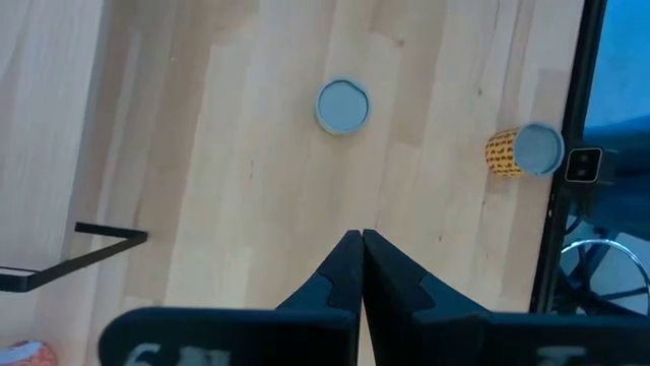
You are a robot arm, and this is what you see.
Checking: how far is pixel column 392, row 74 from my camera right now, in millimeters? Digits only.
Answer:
423
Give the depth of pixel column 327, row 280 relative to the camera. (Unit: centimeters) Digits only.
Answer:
6.9
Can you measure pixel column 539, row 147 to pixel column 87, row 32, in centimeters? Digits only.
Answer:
46.4
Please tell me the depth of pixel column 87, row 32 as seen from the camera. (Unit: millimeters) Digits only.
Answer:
249
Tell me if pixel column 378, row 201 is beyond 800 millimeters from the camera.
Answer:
No.
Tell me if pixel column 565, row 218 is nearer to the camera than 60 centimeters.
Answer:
Yes.
